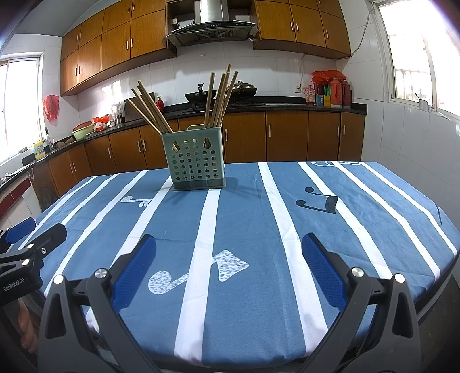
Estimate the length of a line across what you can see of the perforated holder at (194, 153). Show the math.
True size ≈ 12.9 cm
Edges: (167, 159), (223, 155)
Size in the image = √((223 − 167)² + (159 − 155)²) = 56 px
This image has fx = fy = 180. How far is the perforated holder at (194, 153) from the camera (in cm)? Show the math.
Distance = focal length × true size / size in the image = 180 × 12.9 / 56 = 41.5 cm
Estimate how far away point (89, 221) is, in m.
0.312
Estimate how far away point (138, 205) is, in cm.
37.2
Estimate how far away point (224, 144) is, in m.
1.531
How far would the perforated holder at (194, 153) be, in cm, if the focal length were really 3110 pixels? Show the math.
Distance = focal length × true size / size in the image = 3110 × 12.9 / 56 = 716.4 cm
